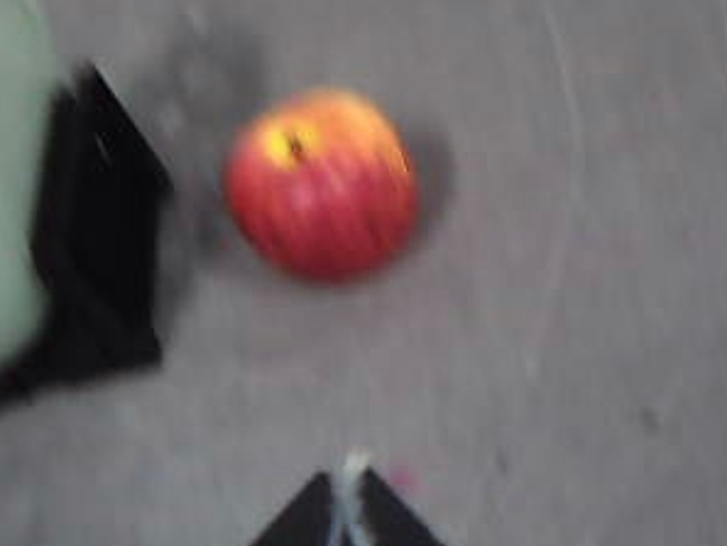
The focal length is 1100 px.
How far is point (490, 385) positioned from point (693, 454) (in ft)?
0.252

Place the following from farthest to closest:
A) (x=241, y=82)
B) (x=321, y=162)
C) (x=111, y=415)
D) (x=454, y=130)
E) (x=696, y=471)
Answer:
(x=241, y=82) → (x=454, y=130) → (x=111, y=415) → (x=321, y=162) → (x=696, y=471)

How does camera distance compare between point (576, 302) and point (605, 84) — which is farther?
point (605, 84)

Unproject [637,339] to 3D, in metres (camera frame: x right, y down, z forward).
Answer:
(0.099, 0.024, 0.398)

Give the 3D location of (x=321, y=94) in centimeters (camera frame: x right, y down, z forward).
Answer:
(-2.0, -8.8, 54.2)

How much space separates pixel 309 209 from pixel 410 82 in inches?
5.39

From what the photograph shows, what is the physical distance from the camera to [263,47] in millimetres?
581

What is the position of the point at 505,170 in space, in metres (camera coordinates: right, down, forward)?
(0.060, -0.044, 0.470)

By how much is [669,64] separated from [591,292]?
0.122 metres

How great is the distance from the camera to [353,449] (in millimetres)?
408

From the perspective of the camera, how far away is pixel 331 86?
21.35 inches

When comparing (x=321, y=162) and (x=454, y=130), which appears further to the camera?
(x=454, y=130)

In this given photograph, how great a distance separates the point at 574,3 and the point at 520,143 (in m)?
0.089

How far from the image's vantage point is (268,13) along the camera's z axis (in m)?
0.599

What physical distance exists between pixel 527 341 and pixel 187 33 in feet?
0.984

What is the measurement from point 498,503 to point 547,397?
44 mm

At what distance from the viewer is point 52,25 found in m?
0.662

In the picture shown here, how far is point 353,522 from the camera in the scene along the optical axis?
0.112m

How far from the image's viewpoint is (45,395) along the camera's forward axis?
1.562 ft

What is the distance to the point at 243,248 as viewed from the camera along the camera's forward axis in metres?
0.493

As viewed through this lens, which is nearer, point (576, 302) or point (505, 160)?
point (576, 302)

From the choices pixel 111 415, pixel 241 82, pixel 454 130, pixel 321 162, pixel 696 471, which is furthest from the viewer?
pixel 241 82

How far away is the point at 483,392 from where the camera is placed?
0.405 meters
